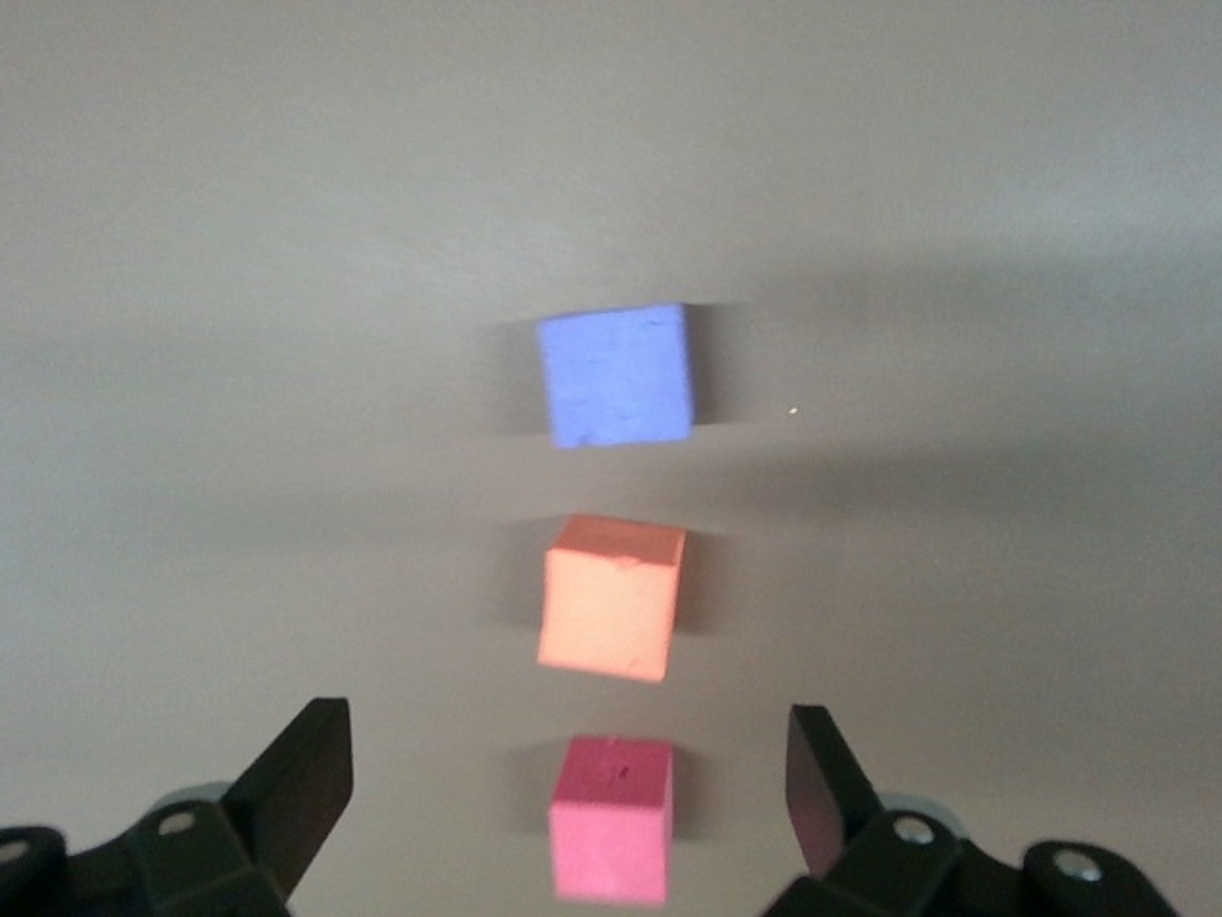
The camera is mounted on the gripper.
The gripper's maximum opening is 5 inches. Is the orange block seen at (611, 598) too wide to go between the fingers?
No.

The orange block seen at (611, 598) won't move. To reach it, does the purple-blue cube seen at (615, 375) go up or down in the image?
Down.

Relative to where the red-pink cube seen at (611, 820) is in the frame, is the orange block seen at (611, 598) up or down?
Up.

